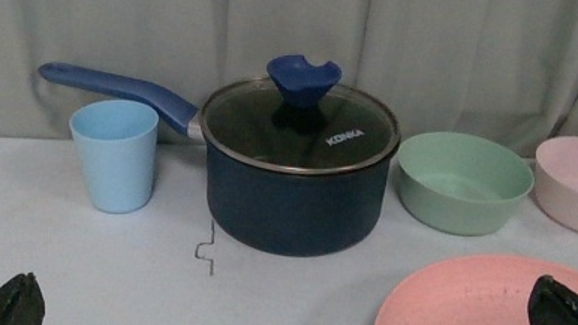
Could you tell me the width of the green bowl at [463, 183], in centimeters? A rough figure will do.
12
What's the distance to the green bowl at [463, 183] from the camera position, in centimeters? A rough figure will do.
60
